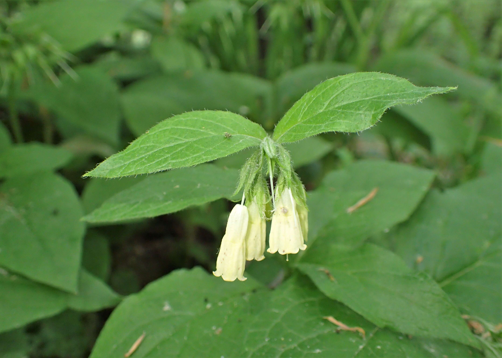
In the real world, the longest dimension of the pale yellow bell-shaped flower near (234,246) is about 2.1 centimeters.
As far as I can tell, the pale yellow bell-shaped flower near (234,246) is 13.4 centimeters from the camera.
The length of the small debris on leaf near (346,326) is about 1.5 centimeters.
Taking depth into account, the green leaf near (347,105) and the small debris on leaf near (346,326) are 7.1 centimeters apart.
